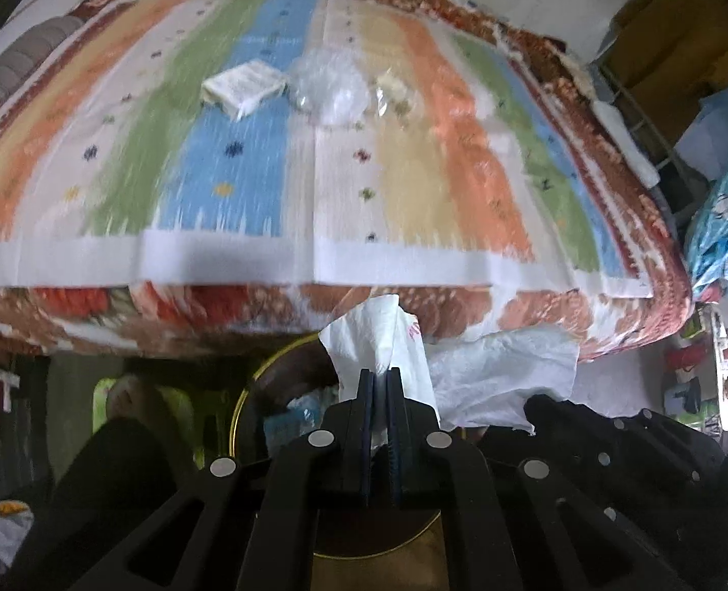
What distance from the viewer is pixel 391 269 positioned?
28.8cm

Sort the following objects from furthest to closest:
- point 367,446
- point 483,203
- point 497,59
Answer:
point 497,59 > point 483,203 > point 367,446

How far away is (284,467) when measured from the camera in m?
0.067

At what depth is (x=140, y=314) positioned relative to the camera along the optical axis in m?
0.243

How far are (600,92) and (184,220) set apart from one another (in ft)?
4.823

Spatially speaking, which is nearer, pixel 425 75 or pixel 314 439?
pixel 314 439

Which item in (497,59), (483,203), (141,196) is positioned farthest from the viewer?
(497,59)

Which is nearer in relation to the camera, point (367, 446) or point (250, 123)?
point (367, 446)

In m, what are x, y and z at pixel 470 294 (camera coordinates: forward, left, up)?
(0.314, -0.111, 0.001)

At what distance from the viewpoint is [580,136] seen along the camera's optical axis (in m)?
0.661

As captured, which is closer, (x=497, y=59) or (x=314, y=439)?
(x=314, y=439)

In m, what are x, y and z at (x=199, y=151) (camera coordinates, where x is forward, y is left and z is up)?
(0.271, 0.173, 0.151)

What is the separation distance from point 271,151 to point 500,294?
295 millimetres

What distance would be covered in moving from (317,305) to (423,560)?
349 mm

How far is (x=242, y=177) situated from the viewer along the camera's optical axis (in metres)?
0.278

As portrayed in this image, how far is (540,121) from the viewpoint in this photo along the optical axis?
1.893 feet

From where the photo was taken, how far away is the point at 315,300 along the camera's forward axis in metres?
0.274

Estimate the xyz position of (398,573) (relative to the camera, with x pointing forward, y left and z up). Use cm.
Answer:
(26.7, -3.6, -33.7)

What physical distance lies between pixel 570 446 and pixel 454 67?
71.5cm

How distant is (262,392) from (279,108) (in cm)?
32.9

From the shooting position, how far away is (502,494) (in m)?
0.061

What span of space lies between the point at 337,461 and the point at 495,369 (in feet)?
0.338

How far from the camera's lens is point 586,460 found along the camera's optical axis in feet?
0.312
